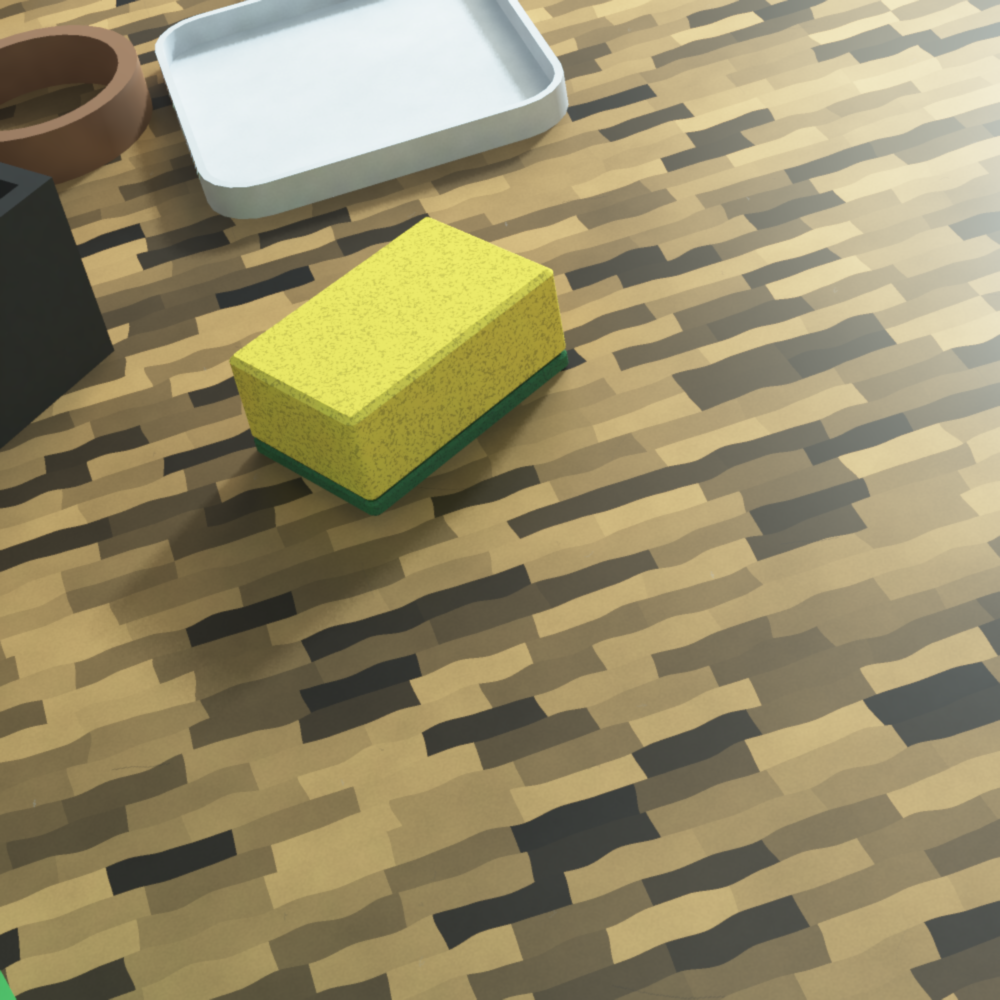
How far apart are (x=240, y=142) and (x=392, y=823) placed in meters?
0.37

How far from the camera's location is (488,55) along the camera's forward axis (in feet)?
2.77

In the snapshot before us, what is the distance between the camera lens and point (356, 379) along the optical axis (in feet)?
2.08

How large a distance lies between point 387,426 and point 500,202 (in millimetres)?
168

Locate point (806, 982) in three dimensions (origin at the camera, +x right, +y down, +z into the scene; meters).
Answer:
(0.075, 0.117, 0.493)

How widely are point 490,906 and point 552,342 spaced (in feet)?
0.72

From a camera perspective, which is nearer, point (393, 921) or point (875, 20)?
point (393, 921)

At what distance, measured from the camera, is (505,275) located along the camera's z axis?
66.1cm

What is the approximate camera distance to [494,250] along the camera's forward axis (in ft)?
2.21

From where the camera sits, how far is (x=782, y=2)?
84.5cm

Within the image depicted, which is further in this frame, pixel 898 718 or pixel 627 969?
pixel 898 718

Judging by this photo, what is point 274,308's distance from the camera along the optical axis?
0.74m

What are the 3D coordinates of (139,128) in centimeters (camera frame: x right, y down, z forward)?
(-15.1, -15.5, 84.6)

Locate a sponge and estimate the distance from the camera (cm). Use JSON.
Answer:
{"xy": [401, 363], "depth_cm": 63.5}

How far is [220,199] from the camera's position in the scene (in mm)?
785

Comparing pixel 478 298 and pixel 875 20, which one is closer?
pixel 478 298

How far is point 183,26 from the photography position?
0.88 metres

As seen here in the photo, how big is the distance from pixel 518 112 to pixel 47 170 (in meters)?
0.20
